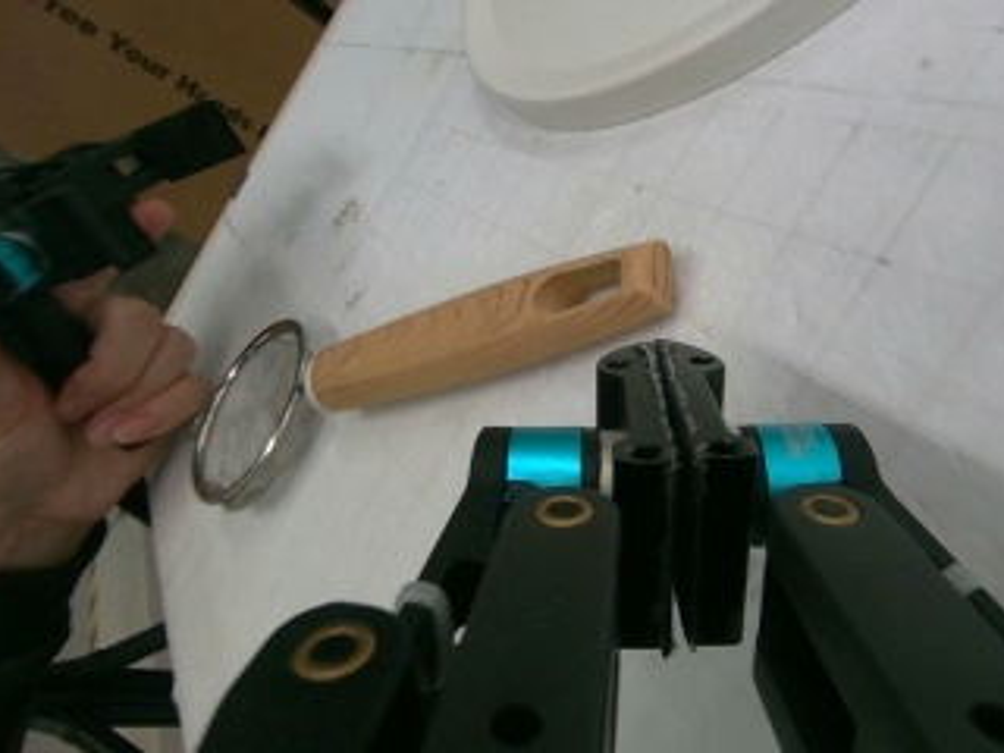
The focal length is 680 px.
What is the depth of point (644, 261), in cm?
13.8
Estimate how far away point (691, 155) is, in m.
0.157
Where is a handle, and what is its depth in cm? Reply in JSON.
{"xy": [525, 321], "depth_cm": 15.1}
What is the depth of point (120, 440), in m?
0.281
